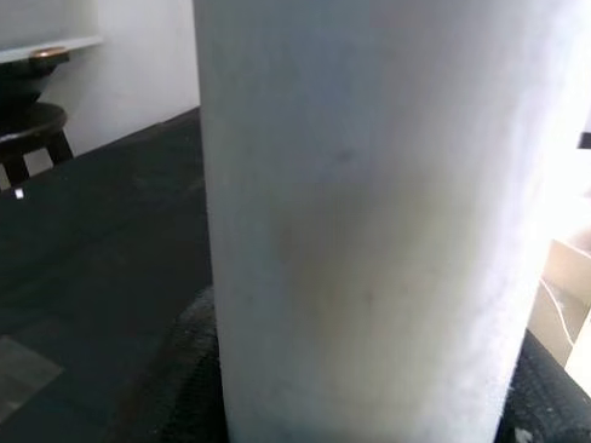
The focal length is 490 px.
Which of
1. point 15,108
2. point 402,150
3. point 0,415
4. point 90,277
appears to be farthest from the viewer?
point 15,108

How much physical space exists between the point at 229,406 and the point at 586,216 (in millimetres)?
445

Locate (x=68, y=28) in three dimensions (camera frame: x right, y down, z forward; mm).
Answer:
(-417, -354, 902)

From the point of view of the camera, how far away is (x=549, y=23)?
0.145 ft

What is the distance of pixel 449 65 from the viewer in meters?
0.04

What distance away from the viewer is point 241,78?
0.169 feet

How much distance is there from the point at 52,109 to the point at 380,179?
1021mm

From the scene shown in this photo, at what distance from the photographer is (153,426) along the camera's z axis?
0.186 ft

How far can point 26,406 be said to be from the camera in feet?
0.88

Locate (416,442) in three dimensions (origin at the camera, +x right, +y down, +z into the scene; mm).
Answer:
(13, 25, 54)

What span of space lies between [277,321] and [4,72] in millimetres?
965

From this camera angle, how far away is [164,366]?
0.07 meters

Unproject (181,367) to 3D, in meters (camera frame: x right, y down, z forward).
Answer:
(-0.015, 0.019, 0.064)

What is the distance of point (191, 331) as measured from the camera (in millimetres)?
70

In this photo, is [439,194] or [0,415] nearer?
[439,194]

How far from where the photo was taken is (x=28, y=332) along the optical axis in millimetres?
320

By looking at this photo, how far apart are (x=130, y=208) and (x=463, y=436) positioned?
0.47 m

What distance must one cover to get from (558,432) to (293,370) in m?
0.03

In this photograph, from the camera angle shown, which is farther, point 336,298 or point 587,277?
point 587,277

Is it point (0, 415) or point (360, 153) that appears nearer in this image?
point (360, 153)

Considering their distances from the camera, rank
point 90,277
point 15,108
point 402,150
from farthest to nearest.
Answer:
point 15,108
point 90,277
point 402,150

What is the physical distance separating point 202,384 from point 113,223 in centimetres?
42.2

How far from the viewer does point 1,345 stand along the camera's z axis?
0.31 metres
